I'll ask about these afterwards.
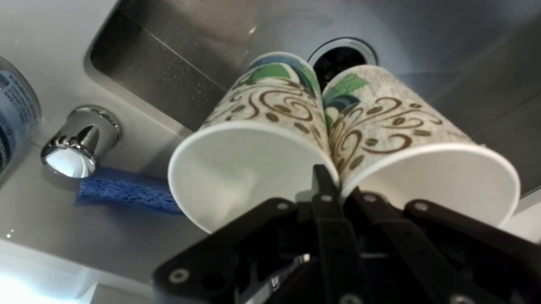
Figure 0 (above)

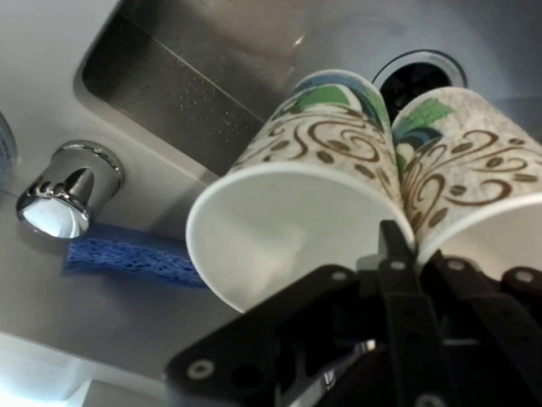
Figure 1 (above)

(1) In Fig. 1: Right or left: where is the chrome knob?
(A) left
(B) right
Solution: (A)
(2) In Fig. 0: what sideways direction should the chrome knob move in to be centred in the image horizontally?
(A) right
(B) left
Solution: (A)
